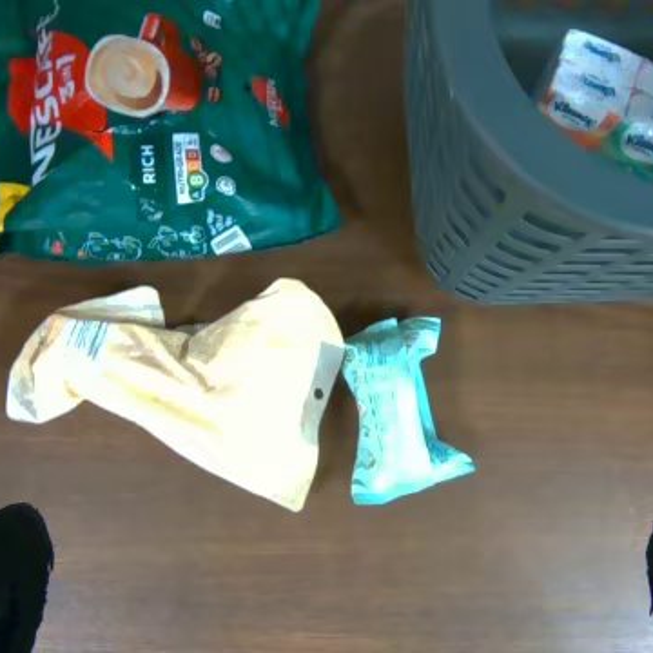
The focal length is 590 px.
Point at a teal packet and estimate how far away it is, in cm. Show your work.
Position in the image: (407, 461)
Opposite edges: (376, 324), (415, 492)
Apparent span = √((415 − 376)² + (492 − 324)²) = 172 px
True span ≈ 11.4 cm
Distance from the camera = focal length × true span ÷ apparent span = 590 × 11.4 ÷ 172 = 39.1 cm
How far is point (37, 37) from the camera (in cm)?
39.4
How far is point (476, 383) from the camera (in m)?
0.432
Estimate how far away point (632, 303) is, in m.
0.457
